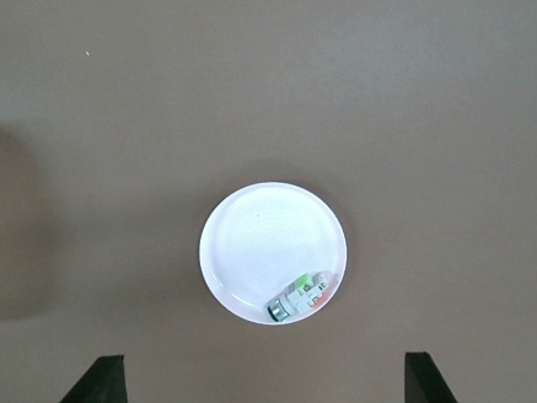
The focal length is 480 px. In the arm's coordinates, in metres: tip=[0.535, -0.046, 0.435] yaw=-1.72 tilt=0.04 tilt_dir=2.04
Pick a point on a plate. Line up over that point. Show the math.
Plate: pixel (273, 234)
Going straight down, the gripper lands at: (295, 190)
Offset right in the picture ≈ -0.029 m
Offset up in the picture ≈ -0.057 m
Picture right, in the arm's axes = (cos(yaw), sin(yaw)) = (cos(-1.72), sin(-1.72)) = (-0.149, -0.989)
Picture up, in the arm's axes = (-sin(yaw), cos(yaw)) = (0.989, -0.149)
Move = offset right × picture right + offset up × picture up = -0.029 × (-0.149, -0.989) + (-0.057) × (0.989, -0.149) = (-0.052, 0.037) m
New position = tip + move = (0.535, -0.046) + (-0.052, 0.037) = (0.483, -0.009) m
Distance to move = √((-0.052)² + 0.037²) = 0.064 m
Already lined up (within 0.02 m)? 0.064 ≥ 0.02, so no
